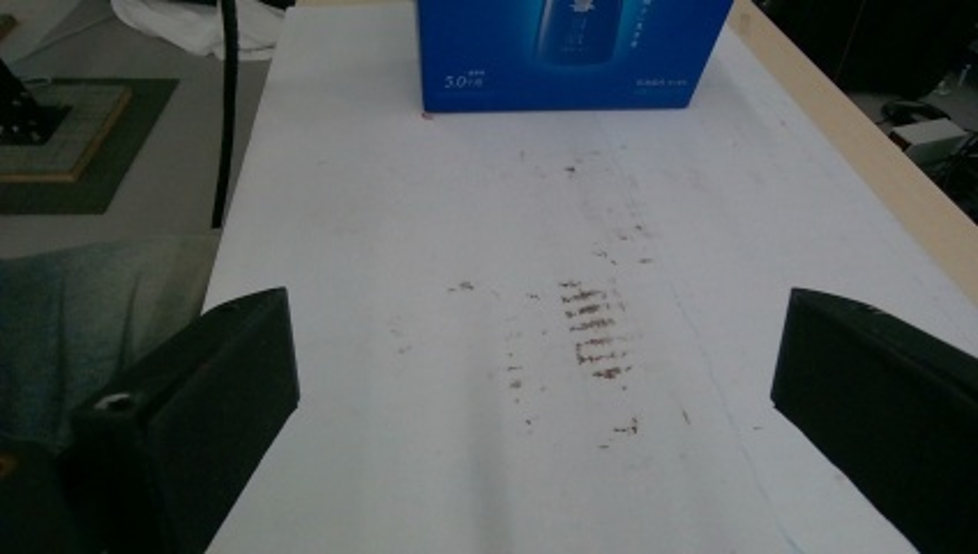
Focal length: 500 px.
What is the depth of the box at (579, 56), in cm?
42.1
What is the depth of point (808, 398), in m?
0.087
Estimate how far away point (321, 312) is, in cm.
30.7
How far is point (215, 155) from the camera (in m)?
1.380
